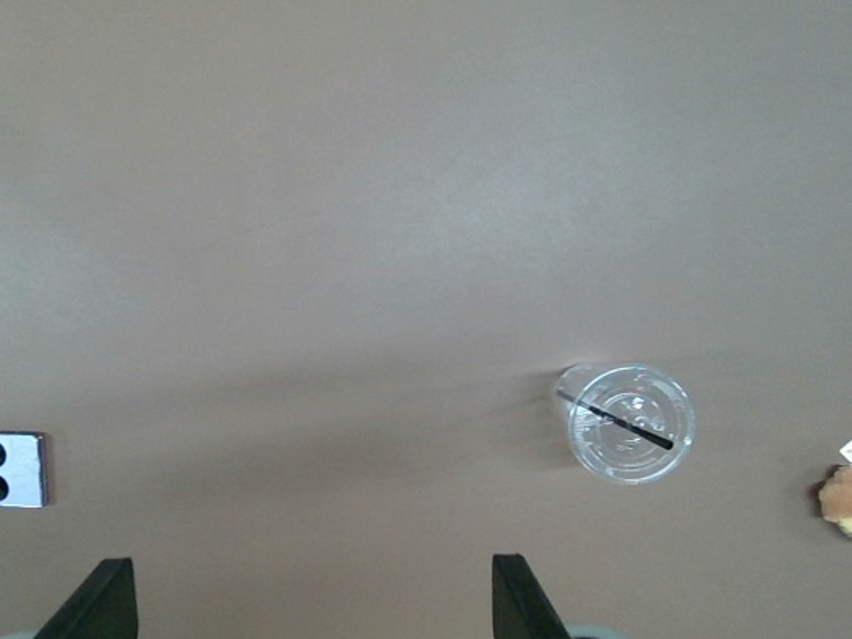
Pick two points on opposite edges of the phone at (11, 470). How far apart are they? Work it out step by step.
True size ~ 9.1 cm
Opposite edges: (11, 431), (11, 508)
Size in pixels = 508 - 431 = 77 px
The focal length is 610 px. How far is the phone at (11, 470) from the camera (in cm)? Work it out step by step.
Depth = focal length * true size / size in pixels = 610 * 9.1 / 77 = 72.1 cm
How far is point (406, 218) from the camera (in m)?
0.618
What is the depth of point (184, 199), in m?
0.642
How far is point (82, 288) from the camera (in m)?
0.668
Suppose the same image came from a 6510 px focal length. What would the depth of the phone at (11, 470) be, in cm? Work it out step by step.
Depth = focal length * true size / size in pixels = 6510 * 9.1 / 77 = 769.4 cm
